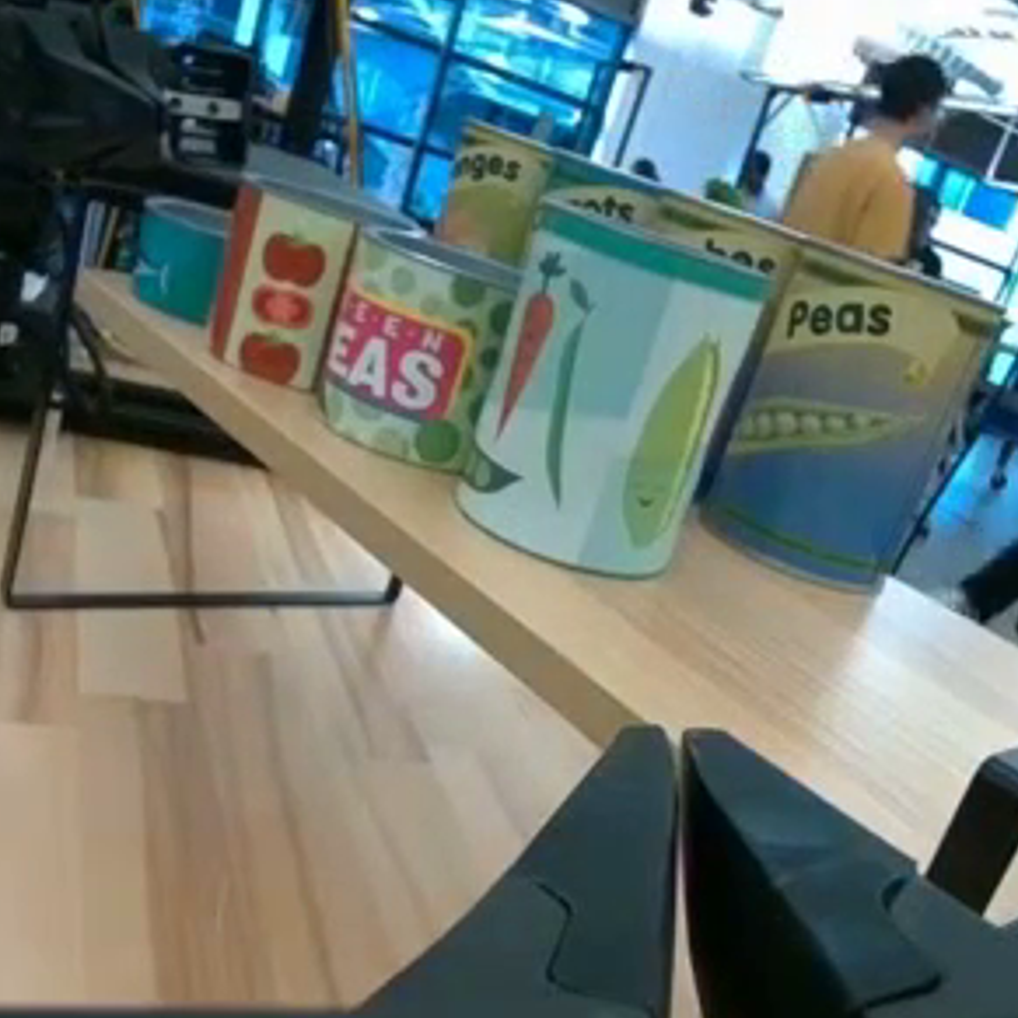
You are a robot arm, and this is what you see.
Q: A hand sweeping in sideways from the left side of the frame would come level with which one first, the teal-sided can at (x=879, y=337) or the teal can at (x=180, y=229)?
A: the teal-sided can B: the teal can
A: B
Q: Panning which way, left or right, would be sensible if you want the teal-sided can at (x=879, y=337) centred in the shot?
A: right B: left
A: A
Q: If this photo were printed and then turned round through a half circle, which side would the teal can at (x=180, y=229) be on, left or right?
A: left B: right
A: B
